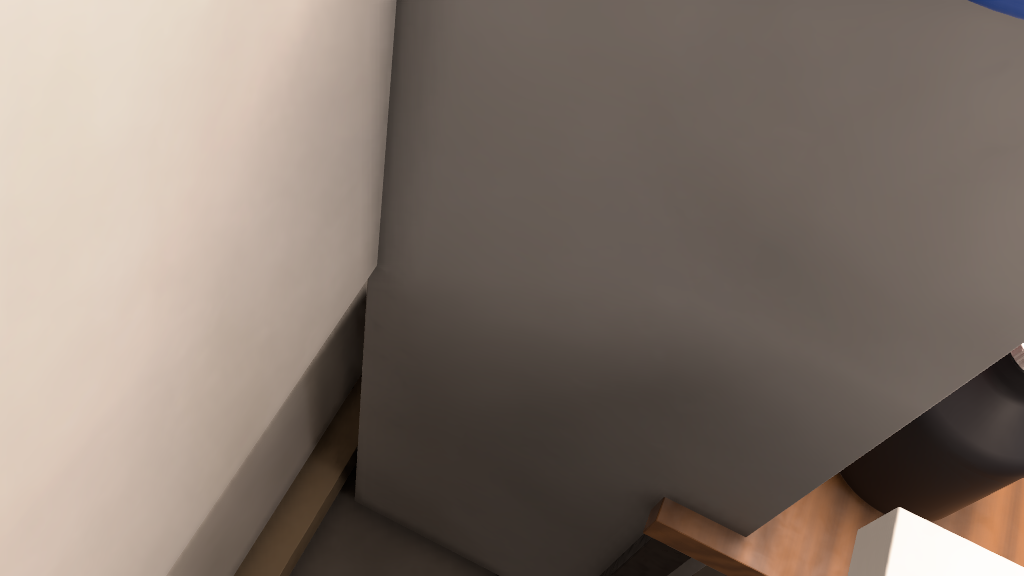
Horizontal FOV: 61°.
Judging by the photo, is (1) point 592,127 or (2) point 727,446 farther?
(2) point 727,446

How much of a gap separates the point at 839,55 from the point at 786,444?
418 millimetres

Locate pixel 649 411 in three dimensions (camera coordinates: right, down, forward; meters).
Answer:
(0.133, 0.119, 0.844)

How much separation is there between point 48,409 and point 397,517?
3.607 feet

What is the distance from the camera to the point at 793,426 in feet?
2.495

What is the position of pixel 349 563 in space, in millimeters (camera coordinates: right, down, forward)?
(-266, 451, 1428)

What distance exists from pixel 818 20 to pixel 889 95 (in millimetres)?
60

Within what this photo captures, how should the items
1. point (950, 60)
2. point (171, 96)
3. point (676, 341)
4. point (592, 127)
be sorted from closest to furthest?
point (171, 96) < point (950, 60) < point (592, 127) < point (676, 341)

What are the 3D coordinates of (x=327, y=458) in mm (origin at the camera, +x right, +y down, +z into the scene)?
(-303, 280, 1431)

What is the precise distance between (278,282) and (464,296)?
0.246m

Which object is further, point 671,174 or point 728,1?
point 671,174

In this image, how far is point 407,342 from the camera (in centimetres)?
94.9

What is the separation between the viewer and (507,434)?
102.1cm

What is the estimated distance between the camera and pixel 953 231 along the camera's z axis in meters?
0.530

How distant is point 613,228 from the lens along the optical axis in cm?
66.1

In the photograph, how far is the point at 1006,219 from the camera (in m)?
0.508

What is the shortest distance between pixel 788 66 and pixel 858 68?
3.7 centimetres

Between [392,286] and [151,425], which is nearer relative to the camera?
[151,425]

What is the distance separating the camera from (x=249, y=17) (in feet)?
1.344

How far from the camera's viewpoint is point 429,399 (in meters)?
1.038

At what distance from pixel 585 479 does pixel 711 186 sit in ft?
1.738

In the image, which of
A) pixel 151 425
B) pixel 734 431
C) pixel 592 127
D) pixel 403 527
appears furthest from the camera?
pixel 403 527

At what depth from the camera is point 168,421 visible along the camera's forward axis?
0.539 meters
